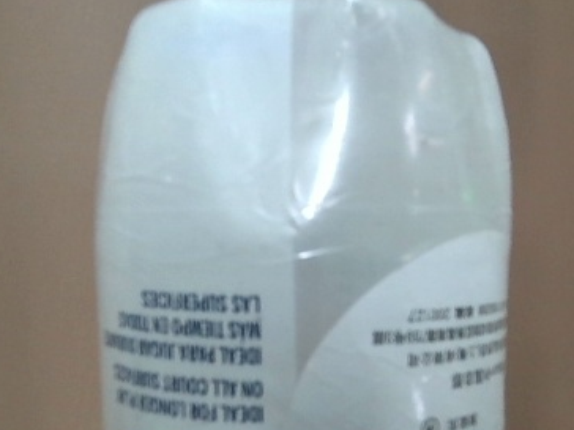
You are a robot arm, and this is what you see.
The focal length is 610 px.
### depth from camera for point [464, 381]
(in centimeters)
About 9 centimeters.

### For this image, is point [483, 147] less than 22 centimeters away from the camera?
Yes.

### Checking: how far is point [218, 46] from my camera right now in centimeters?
About 9 centimeters.

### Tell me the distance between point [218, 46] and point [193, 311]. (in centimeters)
About 4 centimeters.

